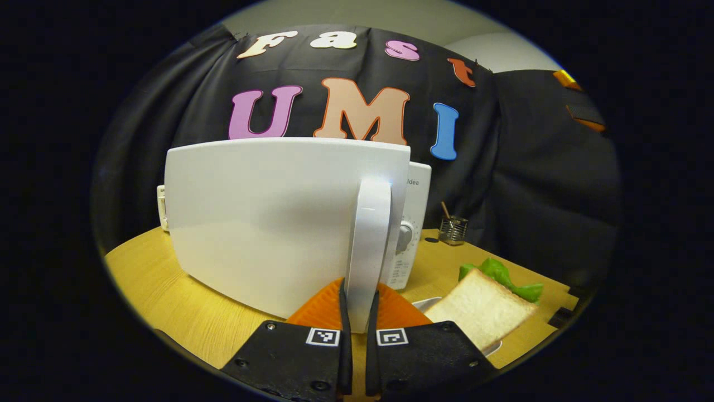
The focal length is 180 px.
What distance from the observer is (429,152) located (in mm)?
630

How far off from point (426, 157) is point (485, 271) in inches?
22.63

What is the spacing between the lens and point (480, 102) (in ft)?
2.049

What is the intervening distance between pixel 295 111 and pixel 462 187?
761mm

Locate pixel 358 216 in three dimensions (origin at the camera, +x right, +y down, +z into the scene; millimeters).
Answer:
(2, 8, 96)

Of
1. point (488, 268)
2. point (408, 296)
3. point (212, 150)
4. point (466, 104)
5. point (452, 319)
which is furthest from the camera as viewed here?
point (466, 104)

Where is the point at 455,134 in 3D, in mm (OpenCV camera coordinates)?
(434, -343, 637)

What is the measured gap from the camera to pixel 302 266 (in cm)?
13.0

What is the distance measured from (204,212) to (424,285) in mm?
375

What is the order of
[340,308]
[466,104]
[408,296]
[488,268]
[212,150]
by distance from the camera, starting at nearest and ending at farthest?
[340,308] → [212,150] → [488,268] → [408,296] → [466,104]

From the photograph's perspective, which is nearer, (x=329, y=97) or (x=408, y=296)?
(x=408, y=296)

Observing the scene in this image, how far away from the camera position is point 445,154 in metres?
0.642

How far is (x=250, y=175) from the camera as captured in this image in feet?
0.376

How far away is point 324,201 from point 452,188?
0.715 meters

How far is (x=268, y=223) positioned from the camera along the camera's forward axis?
12.3cm

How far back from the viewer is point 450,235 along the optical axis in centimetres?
55.3

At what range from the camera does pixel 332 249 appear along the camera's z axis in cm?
12.6

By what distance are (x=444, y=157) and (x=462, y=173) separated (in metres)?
0.127

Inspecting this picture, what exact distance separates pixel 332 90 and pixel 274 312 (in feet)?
2.263

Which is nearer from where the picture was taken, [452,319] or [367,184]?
[367,184]

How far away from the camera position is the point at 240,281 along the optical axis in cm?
14.2

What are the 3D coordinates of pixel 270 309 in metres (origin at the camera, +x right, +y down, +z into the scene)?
(-0.095, 0.134, 0.150)

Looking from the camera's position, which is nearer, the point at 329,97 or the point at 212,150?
the point at 212,150
